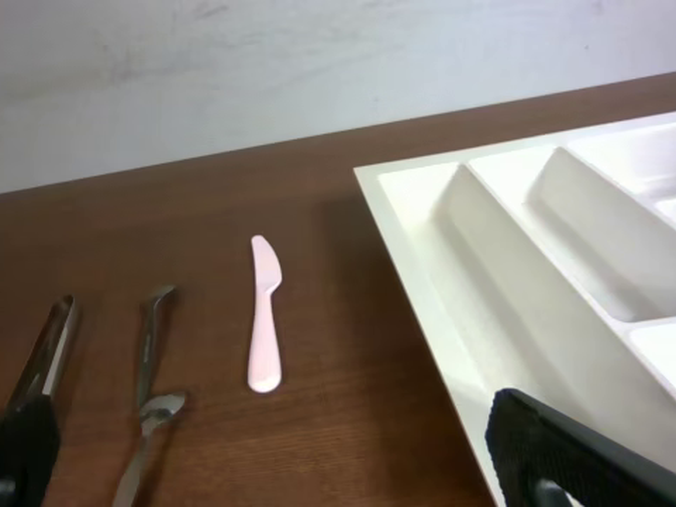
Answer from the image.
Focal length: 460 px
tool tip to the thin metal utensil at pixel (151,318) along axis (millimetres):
233
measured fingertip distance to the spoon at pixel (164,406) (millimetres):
218
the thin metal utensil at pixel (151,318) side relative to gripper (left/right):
left
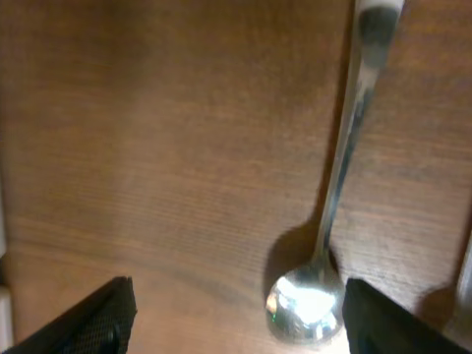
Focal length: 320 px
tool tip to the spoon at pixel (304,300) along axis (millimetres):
60
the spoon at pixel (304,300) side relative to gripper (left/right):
right
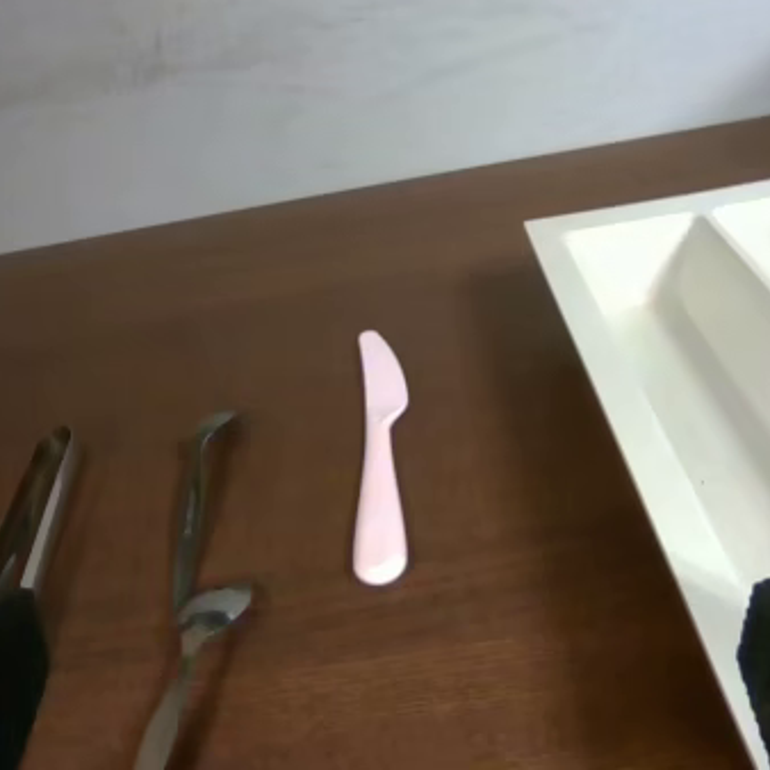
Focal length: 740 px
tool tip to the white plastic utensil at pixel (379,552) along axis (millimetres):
166
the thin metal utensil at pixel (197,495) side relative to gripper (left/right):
left
